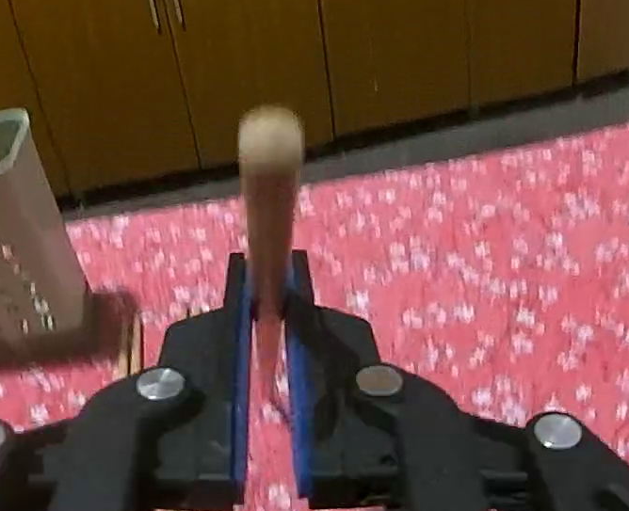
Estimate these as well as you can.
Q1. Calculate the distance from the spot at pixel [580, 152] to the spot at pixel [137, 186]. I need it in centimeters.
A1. 137.4 centimeters.

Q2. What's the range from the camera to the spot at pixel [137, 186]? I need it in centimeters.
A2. 161.3 centimeters.

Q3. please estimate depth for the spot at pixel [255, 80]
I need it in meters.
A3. 1.434 meters.

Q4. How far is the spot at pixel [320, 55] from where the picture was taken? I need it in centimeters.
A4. 143.0 centimeters.

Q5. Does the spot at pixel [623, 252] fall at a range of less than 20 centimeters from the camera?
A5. No.

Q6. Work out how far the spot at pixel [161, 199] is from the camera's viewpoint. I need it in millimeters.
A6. 1569 millimeters.

